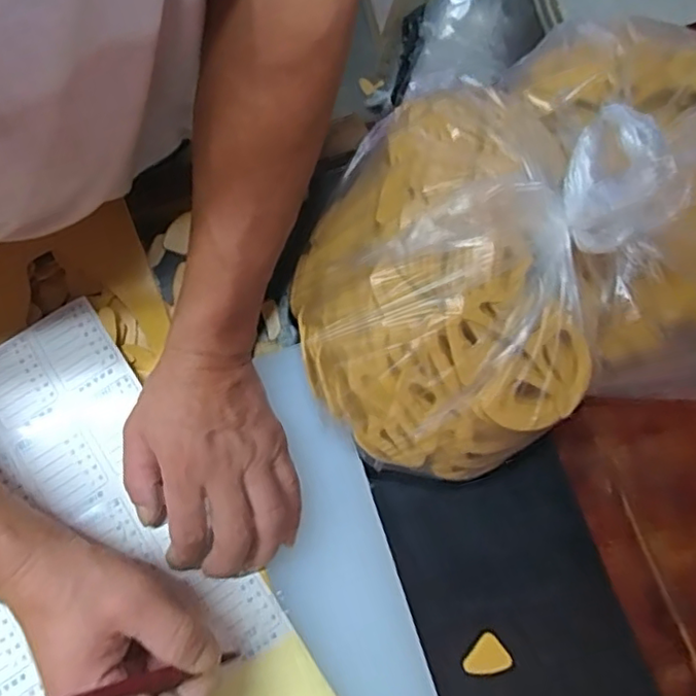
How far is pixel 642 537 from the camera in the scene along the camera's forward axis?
0.52m

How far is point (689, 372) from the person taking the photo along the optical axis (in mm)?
507

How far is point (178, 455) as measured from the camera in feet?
1.28

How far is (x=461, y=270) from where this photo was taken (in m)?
0.41

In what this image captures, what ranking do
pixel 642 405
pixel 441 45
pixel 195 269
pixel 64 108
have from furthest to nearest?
pixel 441 45
pixel 642 405
pixel 195 269
pixel 64 108

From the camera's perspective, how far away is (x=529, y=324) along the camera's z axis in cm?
41.5

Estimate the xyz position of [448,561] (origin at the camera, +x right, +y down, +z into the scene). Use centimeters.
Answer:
(6.7, 15.3, 49.9)

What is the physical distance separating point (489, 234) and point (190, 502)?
24.8 centimetres

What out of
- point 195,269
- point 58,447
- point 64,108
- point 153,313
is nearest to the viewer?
point 64,108

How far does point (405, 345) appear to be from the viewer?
1.393 feet

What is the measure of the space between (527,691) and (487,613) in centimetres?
5.0

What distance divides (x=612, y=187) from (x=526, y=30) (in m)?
0.85

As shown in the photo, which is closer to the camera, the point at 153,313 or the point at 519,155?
the point at 519,155

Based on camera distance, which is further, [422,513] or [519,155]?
[422,513]

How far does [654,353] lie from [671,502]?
0.11 m

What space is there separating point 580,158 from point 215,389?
0.884ft

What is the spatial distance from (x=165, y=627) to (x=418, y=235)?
10.77 inches

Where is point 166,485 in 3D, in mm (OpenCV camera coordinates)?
(-118, 86, 398)

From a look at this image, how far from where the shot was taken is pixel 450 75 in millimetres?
1132

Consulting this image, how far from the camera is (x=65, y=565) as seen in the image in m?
0.34

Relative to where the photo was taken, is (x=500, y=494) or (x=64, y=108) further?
(x=500, y=494)

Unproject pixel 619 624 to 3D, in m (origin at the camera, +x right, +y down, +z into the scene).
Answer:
(0.179, 0.187, 0.498)

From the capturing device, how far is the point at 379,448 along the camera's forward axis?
17.38 inches
